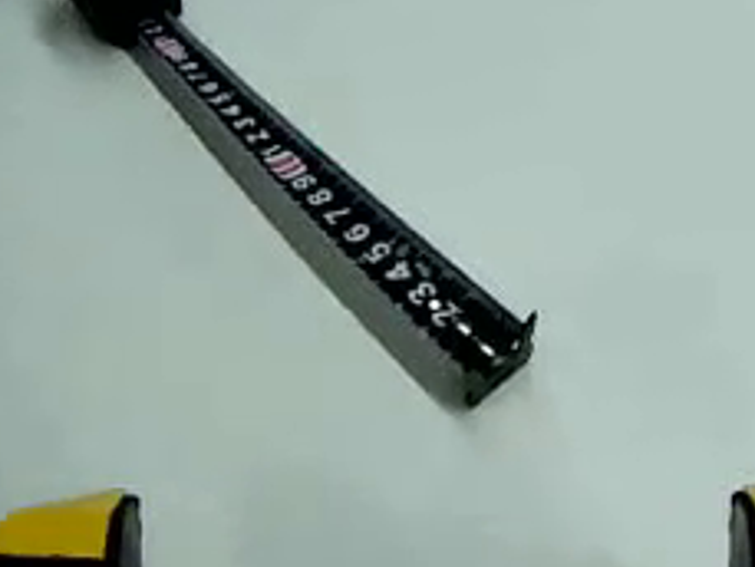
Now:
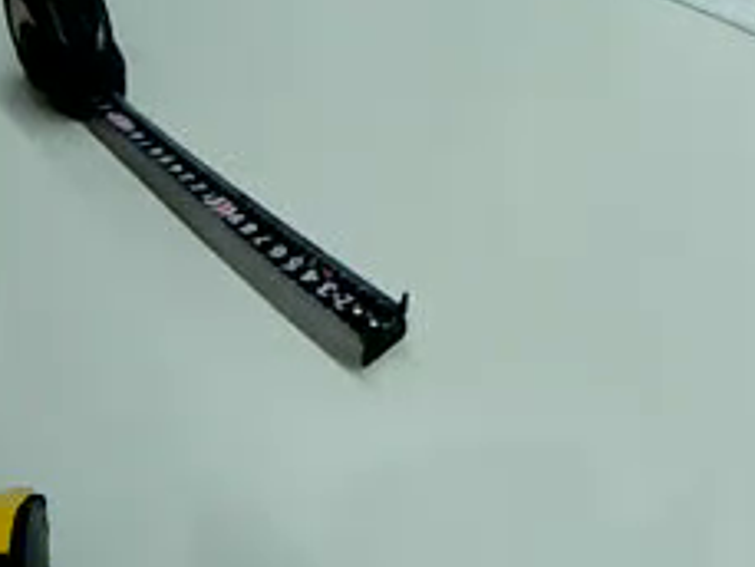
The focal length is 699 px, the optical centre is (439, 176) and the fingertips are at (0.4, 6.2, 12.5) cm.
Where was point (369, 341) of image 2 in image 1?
[477, 374]
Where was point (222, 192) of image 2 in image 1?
[288, 144]
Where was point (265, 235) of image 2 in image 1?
[342, 208]
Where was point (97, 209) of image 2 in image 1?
[143, 161]
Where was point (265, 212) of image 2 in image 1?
[342, 173]
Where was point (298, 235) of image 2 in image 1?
[385, 210]
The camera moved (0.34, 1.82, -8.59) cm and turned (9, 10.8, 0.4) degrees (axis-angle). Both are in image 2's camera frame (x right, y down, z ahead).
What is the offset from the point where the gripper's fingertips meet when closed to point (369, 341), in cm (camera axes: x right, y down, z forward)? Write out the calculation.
In image 1: (477, 374)
Lens distortion: small
Without the rotation = (477, 374) rotated by (-9, -10.8, -0.4) degrees = (345, 502)
Shift in y = 502 − 341 = 161 px
Pixels from centre = 502 − 176 = 326 px
Depth = (focal length × move down − pixels from centre × move ahead) ÷ shift = (699 × 1.82 − 326 × (-8.59)) ÷ 161 = (1272.18 − (-2800.34)) ÷ 161 = 4072.52 ÷ 161 = 25.3 cm
Right of the camera = (x − centre x) × depth ÷ focal length = (369 − 439) × 25.3 ÷ 699 = -2.5 cm
Down from the camera = (y − centre y) × depth ÷ focal length = (341 − 176) × 25.3 ÷ 699 = 6.0 cm
From the fingertips = (right, down, depth) − fingertips = (-2.5, 6.0, 25.3) − (0.4, 6.2, 12.5) = (-2.9, -0.2, 12.8) cm
Is that point where the fingertips would close? no
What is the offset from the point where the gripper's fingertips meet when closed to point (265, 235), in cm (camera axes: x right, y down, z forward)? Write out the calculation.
In image 1: (342, 208)
Lens distortion: small
Without the rotation = (342, 208) rotated by (-9, -10.8, -0.4) degrees = (199, 325)
Shift in y = 325 − 235 = 90 px
Pixels from centre = 325 − 176 = 149 px
Depth = (focal length × move down − pixels from centre × move ahead) ÷ shift = (699 × 1.82 − 149 × (-8.59)) ÷ 90 = (1272.18 − (-1279.91)) ÷ 90 = 2552.09 ÷ 90 = 28.4 cm
Right of the camera ≈ -7.2 cm
Down from the camera ≈ 2.5 cm
From the fingertips = (right, down, depth) − fingertips = (-7.2, 2.5, 28.4) − (0.4, 6.2, 12.5) = (-7.6, -3.7, 15.9) cm
Is that point where the fingertips would close? no
